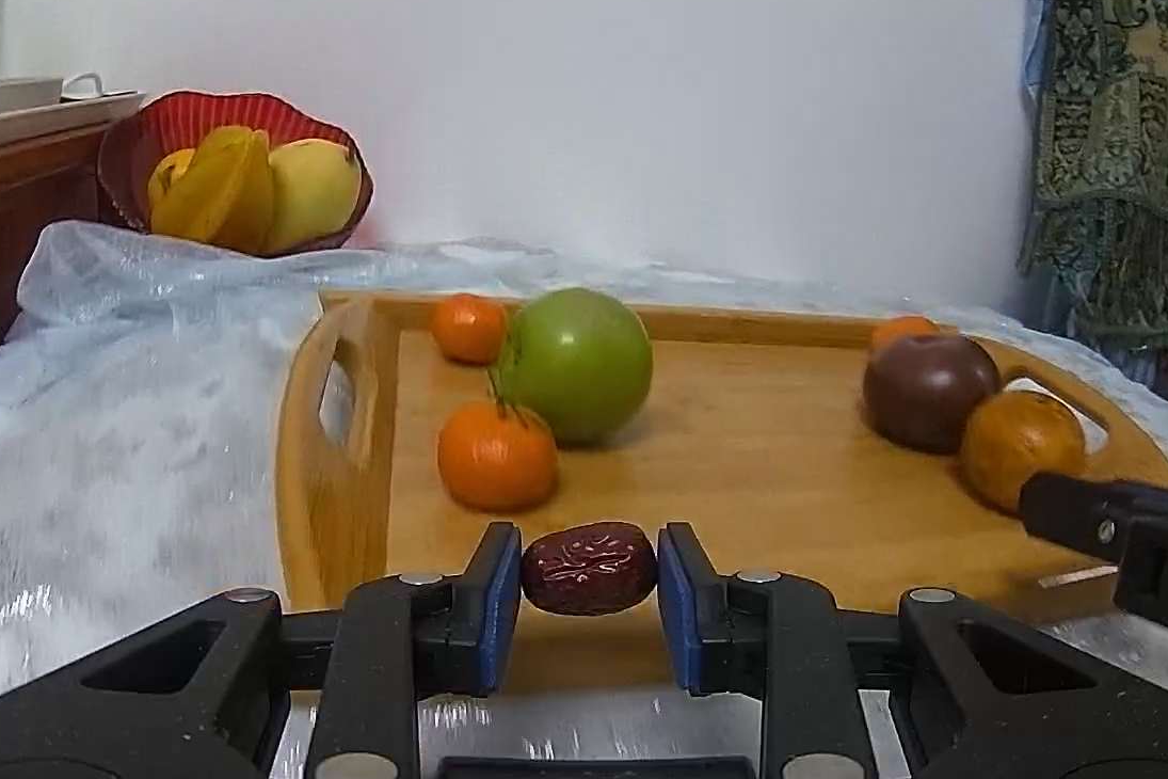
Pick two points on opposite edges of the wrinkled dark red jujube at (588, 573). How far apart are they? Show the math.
Physical size ≈ 1.8 cm
Edge pixels: (581, 525), (596, 617)
Size in pixels = √((596 - 581)² + (617 - 525)²) = 93 px
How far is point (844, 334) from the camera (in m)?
0.459
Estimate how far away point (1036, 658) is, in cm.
7.9
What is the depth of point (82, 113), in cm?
50.8
